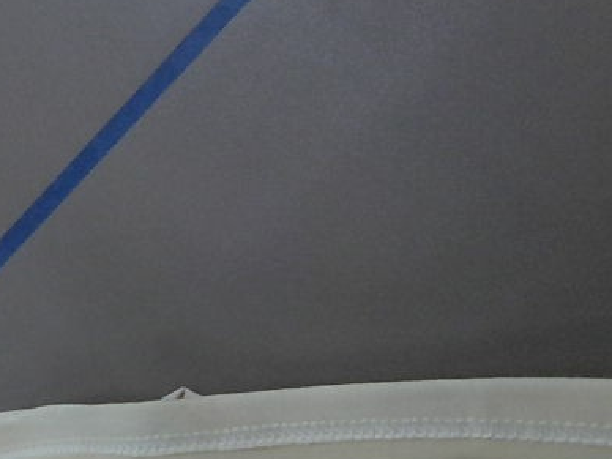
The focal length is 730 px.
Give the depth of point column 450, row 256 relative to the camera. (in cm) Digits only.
25.4
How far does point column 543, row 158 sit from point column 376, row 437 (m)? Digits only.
0.109
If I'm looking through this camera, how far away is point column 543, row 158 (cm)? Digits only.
25.2
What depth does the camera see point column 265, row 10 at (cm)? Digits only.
29.0
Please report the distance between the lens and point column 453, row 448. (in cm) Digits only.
23.9
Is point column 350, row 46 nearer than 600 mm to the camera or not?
Yes
